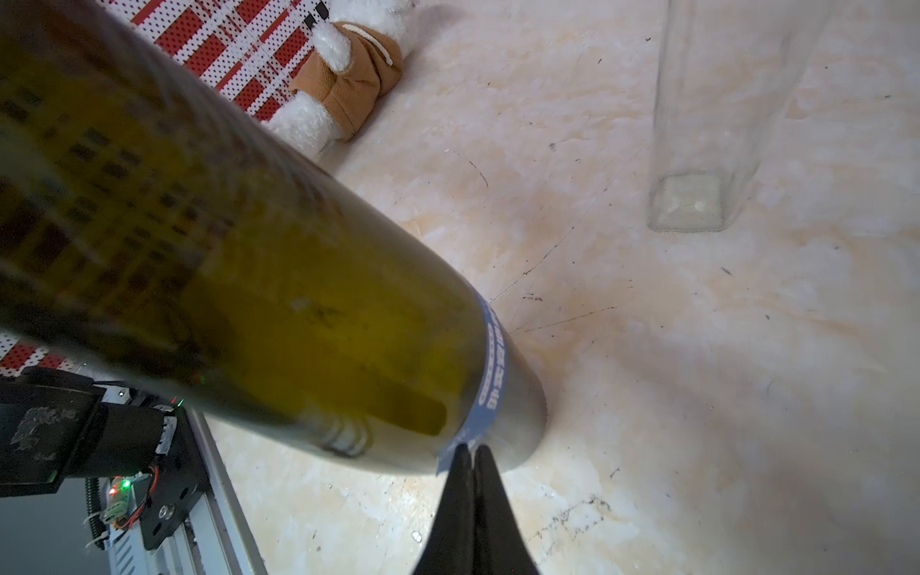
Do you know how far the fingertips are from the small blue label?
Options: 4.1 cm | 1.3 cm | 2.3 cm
2.3 cm
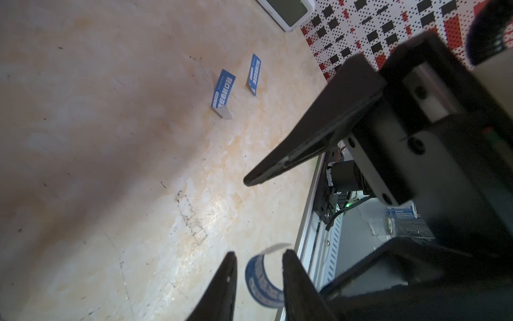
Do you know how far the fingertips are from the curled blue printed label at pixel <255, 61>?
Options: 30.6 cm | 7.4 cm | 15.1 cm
30.6 cm
